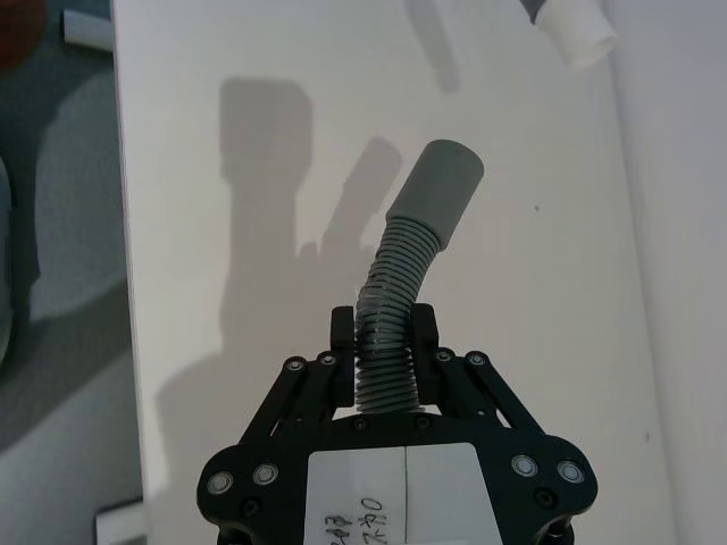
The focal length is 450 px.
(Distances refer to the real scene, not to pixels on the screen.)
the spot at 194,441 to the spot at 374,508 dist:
4.6 inches
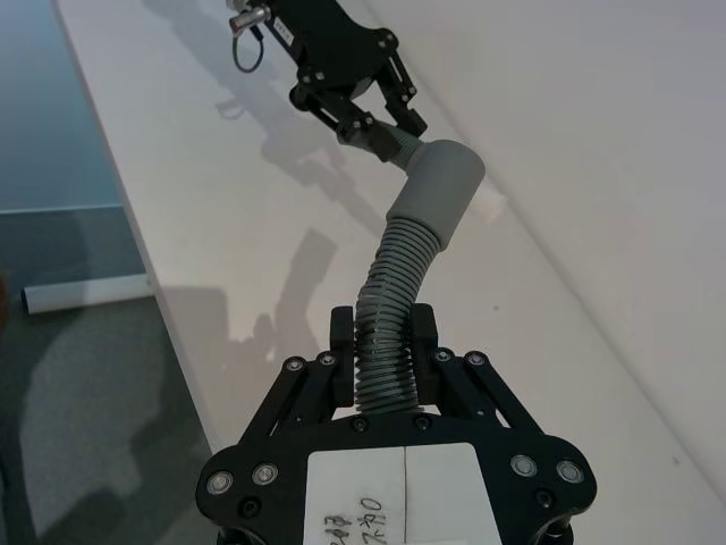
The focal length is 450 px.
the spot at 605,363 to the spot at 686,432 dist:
4.2 inches
